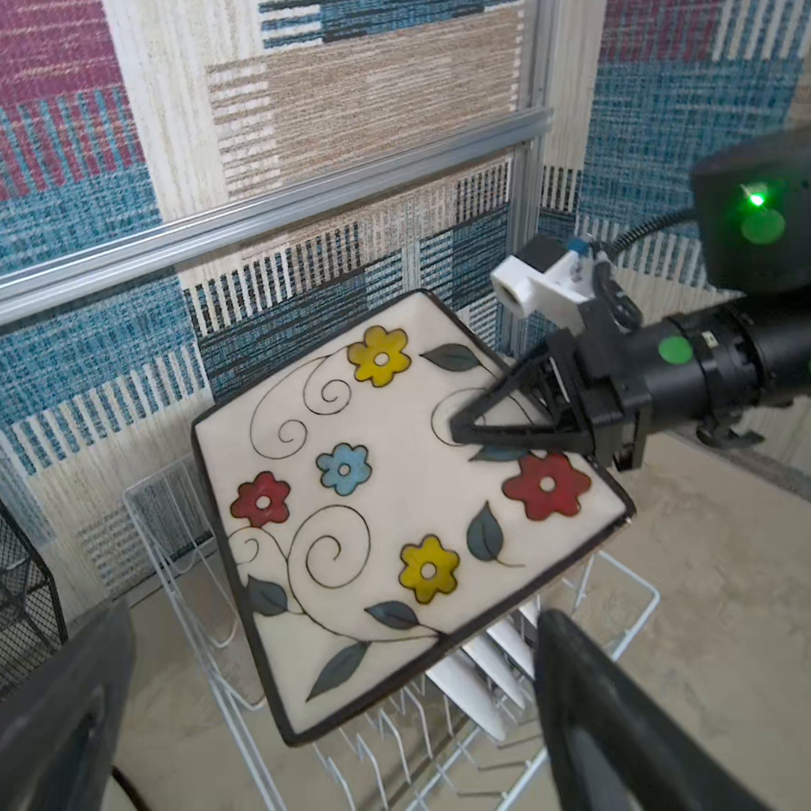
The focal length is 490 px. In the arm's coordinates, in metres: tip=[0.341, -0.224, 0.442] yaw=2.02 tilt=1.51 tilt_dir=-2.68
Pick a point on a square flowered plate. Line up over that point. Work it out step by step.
Square flowered plate: pixel (385, 513)
Spot straight below the gripper: below the picture
Offset right in the picture ≈ 0.015 m
Offset up in the picture ≈ 0.155 m
Picture right, in the arm's axes = (cos(yaw), sin(yaw)) = (cos(2.02), sin(2.02)) = (-0.434, 0.901)
Picture up, in the arm's axes = (-sin(yaw), cos(yaw)) = (-0.901, -0.434)
Move = offset right × picture right + offset up × picture up = 0.015 × (-0.434, 0.901) + 0.155 × (-0.901, -0.434) = (-0.146, -0.054) m
Goal = tip + move = (0.341, -0.224) + (-0.146, -0.054) = (0.195, -0.278) m
Length of the move = √((-0.146)² + (-0.054)²) = 0.156 m
Already lined up (within 0.02 m)? 0.156 ≥ 0.02, so no
